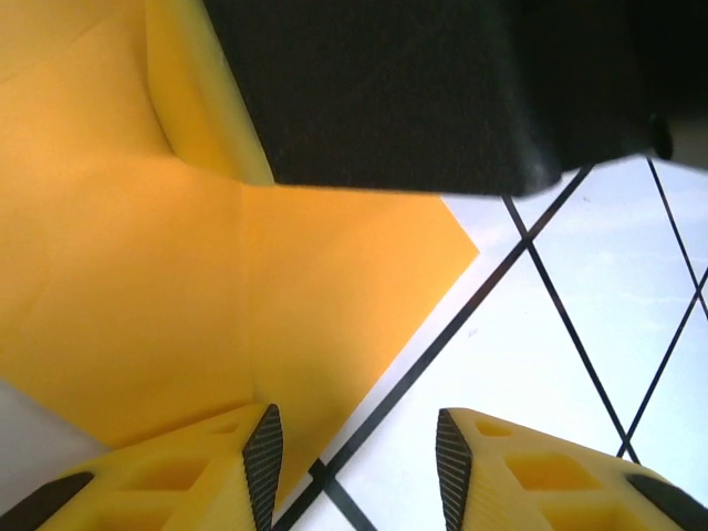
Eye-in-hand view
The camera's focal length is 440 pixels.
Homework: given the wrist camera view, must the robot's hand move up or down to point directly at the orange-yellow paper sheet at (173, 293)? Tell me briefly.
Up.
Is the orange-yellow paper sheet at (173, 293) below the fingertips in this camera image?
No.
